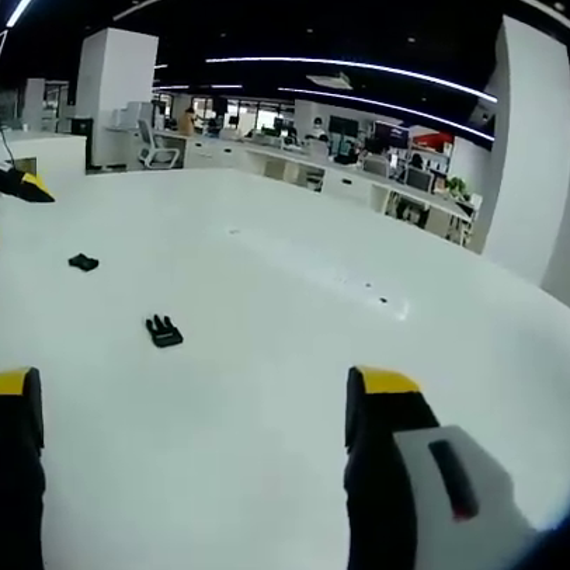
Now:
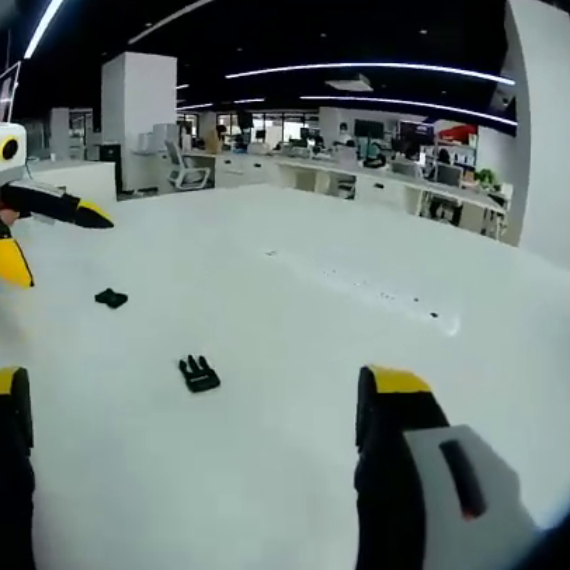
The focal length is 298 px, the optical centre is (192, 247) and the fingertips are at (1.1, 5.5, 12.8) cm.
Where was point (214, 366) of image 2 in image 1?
[177, 325]
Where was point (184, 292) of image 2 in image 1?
[151, 261]
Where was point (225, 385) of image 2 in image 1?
[187, 342]
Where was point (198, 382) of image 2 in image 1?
[163, 339]
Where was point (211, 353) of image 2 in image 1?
[174, 314]
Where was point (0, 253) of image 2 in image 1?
out of view
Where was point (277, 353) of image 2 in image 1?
[237, 320]
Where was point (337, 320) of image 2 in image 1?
[296, 299]
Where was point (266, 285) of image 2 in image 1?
[228, 261]
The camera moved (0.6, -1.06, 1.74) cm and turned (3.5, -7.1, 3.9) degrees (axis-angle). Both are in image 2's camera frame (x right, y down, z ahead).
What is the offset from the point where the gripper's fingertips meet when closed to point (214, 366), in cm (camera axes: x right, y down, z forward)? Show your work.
In image 1: (177, 325)
Lens distortion: too large to triangulate
Estimated depth ≈ 21.1 cm
Right of the camera ≈ 1.7 cm
Down from the camera ≈ 9.0 cm
Offset = (right, down, depth) - fingertips = (1.7, 9.0, 21.1) - (1.1, 5.5, 12.8) = (0.6, 3.5, 8.3) cm
Between the fingers? no
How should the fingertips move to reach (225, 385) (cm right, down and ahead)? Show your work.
In image 1: (187, 342)
Lens distortion: too large to triangulate
Estimated depth ≈ 19.1 cm
Right of the camera ≈ 2.3 cm
Down from the camera ≈ 9.6 cm
Offset = (right, down, depth) - fingertips = (2.3, 9.6, 19.1) - (1.1, 5.5, 12.8) = (1.2, 4.1, 6.3) cm
Between the fingers? no
